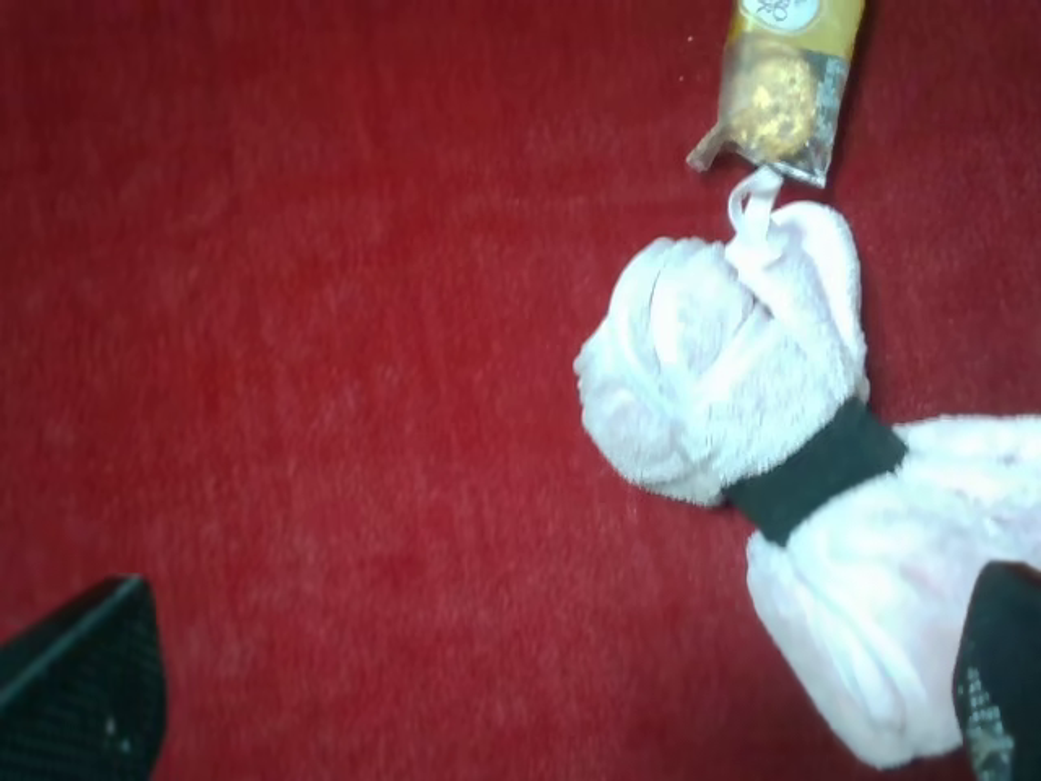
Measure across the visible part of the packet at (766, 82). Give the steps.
Real span ≈ 4.3 cm
Edges: (723, 73), (841, 98)
Apparent span = √((841 − 723)² + (98 − 73)²) = 121 px
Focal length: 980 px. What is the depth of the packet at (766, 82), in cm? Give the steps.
Depth = focal length × real span / apparent span = 980 × 4.3 / 121 = 34.8 cm
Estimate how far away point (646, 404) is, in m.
0.314
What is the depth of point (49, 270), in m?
0.390
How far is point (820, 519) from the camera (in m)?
0.304
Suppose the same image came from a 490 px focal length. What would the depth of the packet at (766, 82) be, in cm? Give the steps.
Depth = focal length × real span / apparent span = 490 × 4.3 / 121 = 17.4 cm
